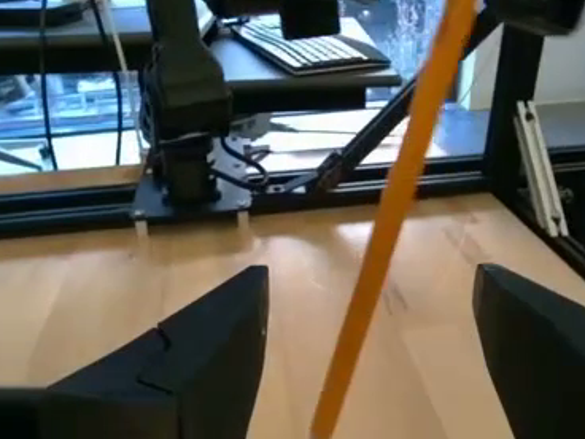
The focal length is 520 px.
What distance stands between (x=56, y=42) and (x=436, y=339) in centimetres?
71.5

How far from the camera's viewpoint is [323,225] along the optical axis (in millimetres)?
563

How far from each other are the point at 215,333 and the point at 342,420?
0.962 feet

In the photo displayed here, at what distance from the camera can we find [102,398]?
43 millimetres

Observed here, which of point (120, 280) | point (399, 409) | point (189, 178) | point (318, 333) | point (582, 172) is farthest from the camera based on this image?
point (582, 172)

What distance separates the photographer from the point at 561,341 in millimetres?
73

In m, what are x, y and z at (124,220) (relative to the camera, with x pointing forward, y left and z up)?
(0.567, 0.182, 0.000)

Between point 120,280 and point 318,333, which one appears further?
point 120,280

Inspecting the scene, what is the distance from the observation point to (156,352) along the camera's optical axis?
69 mm

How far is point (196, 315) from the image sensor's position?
8.1 cm

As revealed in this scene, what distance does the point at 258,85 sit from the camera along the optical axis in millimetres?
830

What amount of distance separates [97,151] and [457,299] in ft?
7.400

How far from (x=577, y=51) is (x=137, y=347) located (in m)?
3.666

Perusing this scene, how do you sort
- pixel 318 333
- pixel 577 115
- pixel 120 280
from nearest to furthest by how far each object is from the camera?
pixel 318 333 → pixel 120 280 → pixel 577 115

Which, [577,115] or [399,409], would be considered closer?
[399,409]

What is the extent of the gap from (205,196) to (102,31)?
0.388 metres

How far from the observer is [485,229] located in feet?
1.794

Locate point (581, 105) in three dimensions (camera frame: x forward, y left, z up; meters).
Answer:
(3.269, -1.892, 0.746)

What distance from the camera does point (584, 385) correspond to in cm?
6.9

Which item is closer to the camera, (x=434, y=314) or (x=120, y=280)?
(x=434, y=314)

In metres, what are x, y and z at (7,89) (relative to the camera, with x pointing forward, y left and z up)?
(2.540, 1.403, 0.639)

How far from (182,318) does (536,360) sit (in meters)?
0.056

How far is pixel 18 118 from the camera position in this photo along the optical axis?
2.590m
